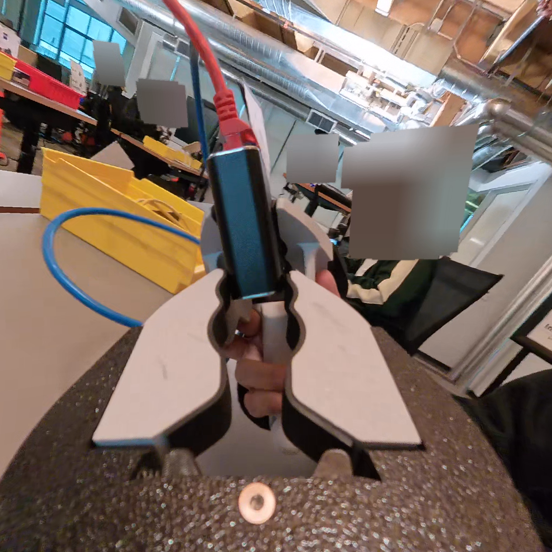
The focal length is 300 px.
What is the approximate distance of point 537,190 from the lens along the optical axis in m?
3.643

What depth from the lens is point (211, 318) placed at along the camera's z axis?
94mm

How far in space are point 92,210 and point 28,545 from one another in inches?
16.37

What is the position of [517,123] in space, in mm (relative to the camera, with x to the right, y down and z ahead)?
(2260, -1433, 3096)

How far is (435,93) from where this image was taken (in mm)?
3822

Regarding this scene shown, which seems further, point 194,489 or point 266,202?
point 266,202

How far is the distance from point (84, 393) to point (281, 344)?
136 mm

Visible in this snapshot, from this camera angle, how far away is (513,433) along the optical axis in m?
0.321

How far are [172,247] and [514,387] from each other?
47.1cm

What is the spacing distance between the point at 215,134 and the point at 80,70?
386.7 cm

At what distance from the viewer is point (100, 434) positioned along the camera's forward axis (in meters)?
0.058

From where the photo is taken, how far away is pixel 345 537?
0.043 metres

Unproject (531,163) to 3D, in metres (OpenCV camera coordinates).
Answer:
(3.191, -1.400, 4.093)

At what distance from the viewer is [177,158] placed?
3527mm

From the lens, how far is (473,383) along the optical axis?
3.637m

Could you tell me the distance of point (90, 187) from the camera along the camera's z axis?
0.436 m

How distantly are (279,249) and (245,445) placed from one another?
204 mm

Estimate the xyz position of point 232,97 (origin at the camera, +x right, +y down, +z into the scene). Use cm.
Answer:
(-1.8, -7.0, 12.2)

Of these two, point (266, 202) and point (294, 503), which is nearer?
point (294, 503)
